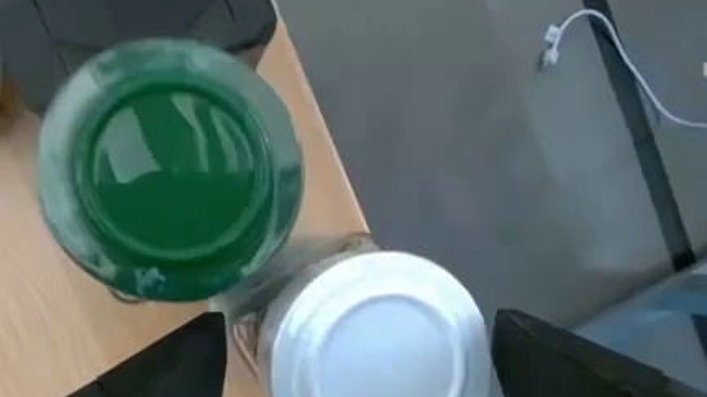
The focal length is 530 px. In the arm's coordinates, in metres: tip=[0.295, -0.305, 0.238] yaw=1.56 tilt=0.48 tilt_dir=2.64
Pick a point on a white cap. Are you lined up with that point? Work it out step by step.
White cap: at (381, 376)
Going straight down, the gripper lands at: (363, 338)
Error right in the image ≈ 0.001 m
Error up in the image ≈ -0.006 m
Image right, in the arm's axes = (cos(yaw), sin(yaw)) = (cos(1.56), sin(1.56)) = (0.011, 1.000)
Image up, in the arm's axes = (-sin(yaw), cos(yaw)) = (-1.000, 0.011)
Move = error right × image right + error up × image up = 0.001 × (0.011, 1.000) + (-0.006) × (-1.000, 0.011) = (0.006, 0.001) m
Target = tip + move = (0.295, -0.305) + (0.006, 0.001) = (0.301, -0.304) m
Distance to move = √(0.006² + 0.001²) = 0.006 m
Lined up (within 0.02 m)? 0.006 < 0.02, so yes
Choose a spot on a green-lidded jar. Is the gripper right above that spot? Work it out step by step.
Green-lidded jar: at (169, 171)
Going straight down, the gripper lands at: (363, 338)
Error right in the image ≈ -0.038 m
Error up in the image ≈ 0.031 m
Image right, in the arm's axes = (cos(yaw), sin(yaw)) = (cos(1.56), sin(1.56)) = (0.011, 1.000)
Image up, in the arm's axes = (-sin(yaw), cos(yaw)) = (-1.000, 0.011)
Move = error right × image right + error up × image up = -0.038 × (0.011, 1.000) + 0.031 × (-1.000, 0.011) = (-0.031, -0.038) m
Target = tip + move = (0.295, -0.305) + (-0.031, -0.038) = (0.264, -0.343) m
Distance to move = √((-0.031)² + (-0.038)²) = 0.049 m
Lined up (within 0.02 m)? 0.049 ≥ 0.02, so no
